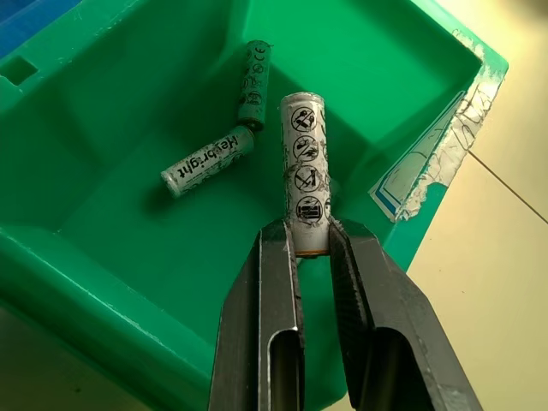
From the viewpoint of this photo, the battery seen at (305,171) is 103 mm away.
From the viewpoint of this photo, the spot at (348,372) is 70 mm away.
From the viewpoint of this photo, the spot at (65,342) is 97 mm away.
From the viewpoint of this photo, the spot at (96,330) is 90 mm away.
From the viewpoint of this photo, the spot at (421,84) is 172 mm away.
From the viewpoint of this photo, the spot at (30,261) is 87 mm away.
